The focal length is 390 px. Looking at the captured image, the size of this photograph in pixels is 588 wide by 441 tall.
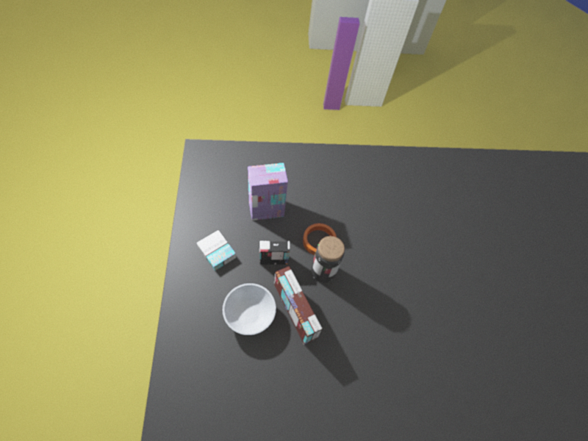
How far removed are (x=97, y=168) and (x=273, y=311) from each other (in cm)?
147.4

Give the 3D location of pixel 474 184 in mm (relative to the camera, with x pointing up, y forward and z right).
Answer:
(115, 1274, 583)

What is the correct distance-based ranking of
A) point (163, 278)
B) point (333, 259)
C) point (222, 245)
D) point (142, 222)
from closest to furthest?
point (333, 259), point (222, 245), point (163, 278), point (142, 222)

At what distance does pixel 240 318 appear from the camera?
985 mm

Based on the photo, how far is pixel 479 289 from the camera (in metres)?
1.084

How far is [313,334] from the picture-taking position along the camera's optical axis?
917 millimetres

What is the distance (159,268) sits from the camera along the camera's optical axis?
5.726ft

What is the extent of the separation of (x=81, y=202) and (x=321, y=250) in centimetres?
144.2

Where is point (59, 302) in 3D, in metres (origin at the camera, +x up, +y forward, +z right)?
(-0.340, 1.634, -0.971)

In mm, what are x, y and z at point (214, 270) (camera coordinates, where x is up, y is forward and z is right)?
(-132, 1047, -210)

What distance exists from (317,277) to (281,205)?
22.4cm

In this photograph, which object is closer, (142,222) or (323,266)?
(323,266)

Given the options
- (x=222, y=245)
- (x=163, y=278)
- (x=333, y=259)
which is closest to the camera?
(x=333, y=259)

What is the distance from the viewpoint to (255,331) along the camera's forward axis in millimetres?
955

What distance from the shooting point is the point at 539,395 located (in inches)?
37.46

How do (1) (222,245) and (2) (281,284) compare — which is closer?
(2) (281,284)

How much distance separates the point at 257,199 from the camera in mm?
1050

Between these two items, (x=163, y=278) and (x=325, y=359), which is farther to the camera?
(x=163, y=278)

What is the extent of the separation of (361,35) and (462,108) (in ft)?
2.833

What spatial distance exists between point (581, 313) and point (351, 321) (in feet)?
2.086

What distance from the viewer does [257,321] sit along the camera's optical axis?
984 millimetres

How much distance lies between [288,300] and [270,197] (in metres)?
0.280

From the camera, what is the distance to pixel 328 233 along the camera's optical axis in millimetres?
1133
